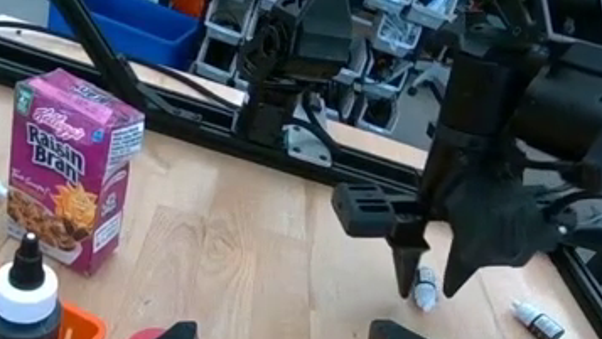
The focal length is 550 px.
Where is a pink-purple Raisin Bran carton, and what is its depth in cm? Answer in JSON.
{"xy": [78, 129], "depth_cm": 32.7}
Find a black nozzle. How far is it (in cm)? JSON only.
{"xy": [26, 274], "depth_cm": 23.5}
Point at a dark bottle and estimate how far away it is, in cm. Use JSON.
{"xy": [21, 307], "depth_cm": 23.6}
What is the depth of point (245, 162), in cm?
59.6
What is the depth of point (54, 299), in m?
0.248
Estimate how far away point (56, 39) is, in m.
0.695
